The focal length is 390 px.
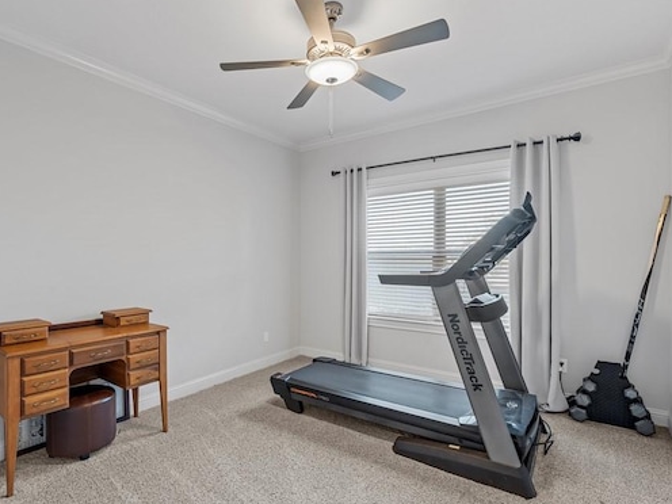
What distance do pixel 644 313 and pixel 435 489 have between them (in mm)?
2225

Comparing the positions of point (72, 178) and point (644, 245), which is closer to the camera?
point (72, 178)

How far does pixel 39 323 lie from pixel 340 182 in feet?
11.1

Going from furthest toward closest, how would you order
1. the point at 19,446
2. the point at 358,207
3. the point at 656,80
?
the point at 358,207
the point at 656,80
the point at 19,446

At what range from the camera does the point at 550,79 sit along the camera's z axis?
3.42m

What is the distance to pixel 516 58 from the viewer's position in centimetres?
305

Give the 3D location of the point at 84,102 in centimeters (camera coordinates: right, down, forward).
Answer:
(-190, -113, 279)

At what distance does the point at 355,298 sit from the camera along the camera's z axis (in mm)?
4496

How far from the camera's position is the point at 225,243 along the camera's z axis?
398 centimetres

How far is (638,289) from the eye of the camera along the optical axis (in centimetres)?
324

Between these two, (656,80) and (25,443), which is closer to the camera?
(25,443)

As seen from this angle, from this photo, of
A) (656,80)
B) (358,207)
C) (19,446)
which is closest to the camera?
(19,446)

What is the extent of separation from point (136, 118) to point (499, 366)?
3.49m

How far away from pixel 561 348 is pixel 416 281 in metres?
1.87

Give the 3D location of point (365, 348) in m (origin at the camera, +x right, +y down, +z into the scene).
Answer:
(0.31, 1.10, 4.45)

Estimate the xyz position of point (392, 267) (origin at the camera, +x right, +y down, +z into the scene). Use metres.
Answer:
(0.61, 0.18, 4.47)

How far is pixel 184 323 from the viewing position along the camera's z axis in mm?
3520

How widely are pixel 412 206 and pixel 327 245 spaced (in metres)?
1.13

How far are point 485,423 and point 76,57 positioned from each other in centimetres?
366

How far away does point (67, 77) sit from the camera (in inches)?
106

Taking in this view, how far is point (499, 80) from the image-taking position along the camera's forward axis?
341 cm

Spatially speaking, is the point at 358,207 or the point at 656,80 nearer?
the point at 656,80

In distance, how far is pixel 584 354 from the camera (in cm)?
342
